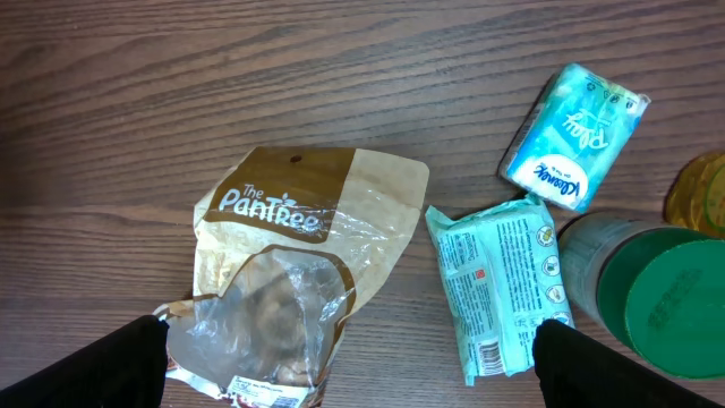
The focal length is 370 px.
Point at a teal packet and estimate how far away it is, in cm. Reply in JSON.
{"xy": [494, 245], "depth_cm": 22.1}
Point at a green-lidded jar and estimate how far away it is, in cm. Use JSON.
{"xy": [642, 268], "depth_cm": 16.3}
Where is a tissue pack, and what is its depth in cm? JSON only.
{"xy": [582, 120], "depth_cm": 20.9}
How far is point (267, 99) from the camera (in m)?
0.253
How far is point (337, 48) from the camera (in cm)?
24.5
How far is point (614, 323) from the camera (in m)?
0.175
